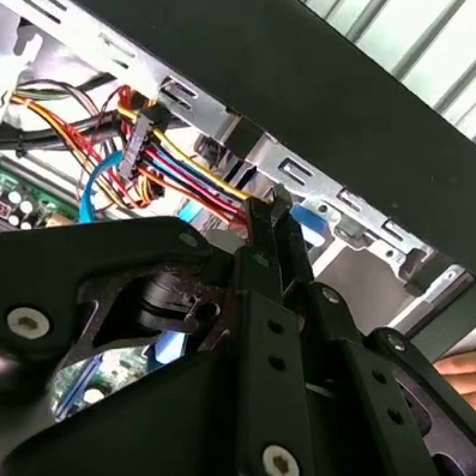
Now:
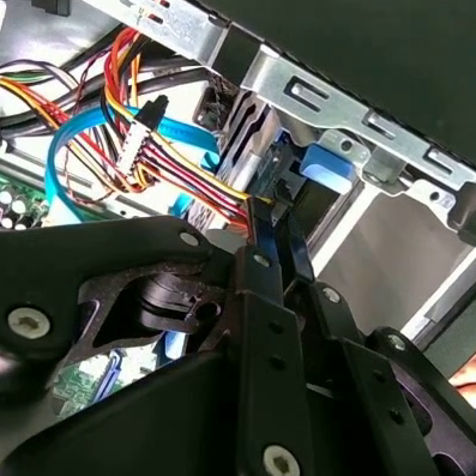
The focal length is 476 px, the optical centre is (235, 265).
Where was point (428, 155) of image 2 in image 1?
[386, 225]
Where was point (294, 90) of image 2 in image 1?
[286, 168]
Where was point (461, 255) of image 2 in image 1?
[405, 303]
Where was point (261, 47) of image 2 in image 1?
[264, 133]
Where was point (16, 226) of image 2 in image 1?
[21, 223]
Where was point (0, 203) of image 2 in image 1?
[9, 201]
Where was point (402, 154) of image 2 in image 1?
[365, 222]
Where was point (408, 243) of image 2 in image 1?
[369, 280]
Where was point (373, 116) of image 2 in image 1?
[345, 193]
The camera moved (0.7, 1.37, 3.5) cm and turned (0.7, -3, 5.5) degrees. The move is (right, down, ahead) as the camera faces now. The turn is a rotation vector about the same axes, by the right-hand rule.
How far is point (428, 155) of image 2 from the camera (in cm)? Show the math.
Same point in image 1: (386, 225)
Lens distortion: small
With the camera's turn undone = (386, 225) rotated by (-0.7, 3, -5.5) degrees = (409, 214)
Shift in y = 214 - 155 = 59 px
Pixels from centre = 214 - 265 = -51 px
Depth = (focal length * move down - pixels from centre * move ahead) / shift = (476 * 1.37 - (-51) * 3.5) / 59 = (652.12 - (-178.5)) / 59 = 830.62 / 59 = 14.1 cm
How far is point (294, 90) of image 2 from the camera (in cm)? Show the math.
Same point in image 1: (286, 168)
Lens distortion: small
With the camera's turn undone = (286, 168) rotated by (-0.7, 3, -5.5) degrees = (302, 168)
Shift in y = 168 - 90 = 78 px
Pixels from centre = 168 - 265 = -97 px
Depth = (focal length * move down - pixels from centre * move ahead) / shift = (476 * 1.37 - (-97) * 3.5) / 78 = (652.12 - (-339.5)) / 78 = 991.62 / 78 = 12.7 cm
